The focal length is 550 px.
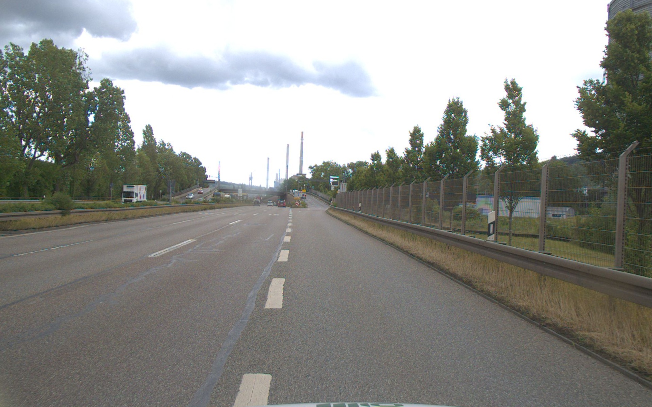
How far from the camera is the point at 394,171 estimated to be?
44309 mm

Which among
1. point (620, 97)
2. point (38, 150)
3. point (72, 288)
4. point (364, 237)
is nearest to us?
point (72, 288)

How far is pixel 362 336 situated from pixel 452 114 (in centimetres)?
2331

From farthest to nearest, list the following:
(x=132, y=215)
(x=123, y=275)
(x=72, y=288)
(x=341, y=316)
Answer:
(x=132, y=215) > (x=123, y=275) > (x=72, y=288) > (x=341, y=316)

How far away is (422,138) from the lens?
120ft

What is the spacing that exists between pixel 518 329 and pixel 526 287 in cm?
219

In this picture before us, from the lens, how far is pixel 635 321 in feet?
20.5

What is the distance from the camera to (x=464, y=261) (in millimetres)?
11855

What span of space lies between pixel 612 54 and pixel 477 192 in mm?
4359

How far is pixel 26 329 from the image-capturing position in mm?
6359

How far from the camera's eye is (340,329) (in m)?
6.56

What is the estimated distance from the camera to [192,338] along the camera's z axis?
6102 mm

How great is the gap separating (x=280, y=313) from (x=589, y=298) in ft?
13.3

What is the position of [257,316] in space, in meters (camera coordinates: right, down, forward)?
(-0.96, 1.46, 7.18)

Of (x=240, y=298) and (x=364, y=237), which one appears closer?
(x=240, y=298)

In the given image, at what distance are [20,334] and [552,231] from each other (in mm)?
8530

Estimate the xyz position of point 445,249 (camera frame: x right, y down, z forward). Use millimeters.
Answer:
(3058, 1256, 14723)

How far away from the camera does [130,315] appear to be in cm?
715

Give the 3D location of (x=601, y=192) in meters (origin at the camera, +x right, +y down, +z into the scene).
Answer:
(4.14, -0.11, 8.39)

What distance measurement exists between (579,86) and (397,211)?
14.0m

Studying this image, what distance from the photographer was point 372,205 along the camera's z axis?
35336 millimetres

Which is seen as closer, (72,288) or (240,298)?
(240,298)

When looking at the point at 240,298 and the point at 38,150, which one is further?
the point at 38,150
